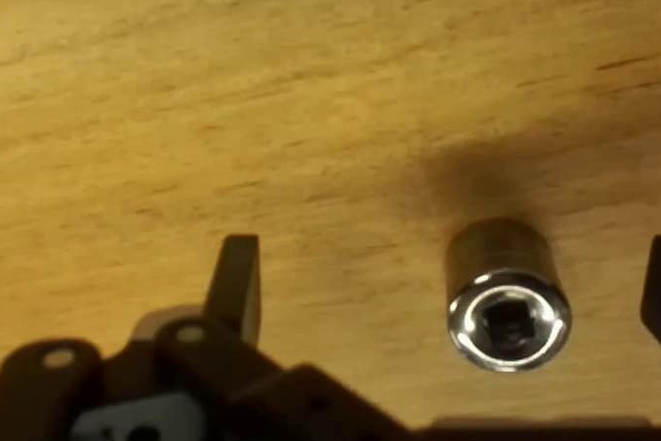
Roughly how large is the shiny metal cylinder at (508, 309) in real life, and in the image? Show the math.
Actual size ~ 3.7 cm
Endpoints: (505, 220), (511, 371)
Apparent size = sqrt((511 - 505)**2 + (371 - 220)**2) = 151 px
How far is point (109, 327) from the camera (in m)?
0.212
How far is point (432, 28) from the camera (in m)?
0.169
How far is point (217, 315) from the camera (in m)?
0.123
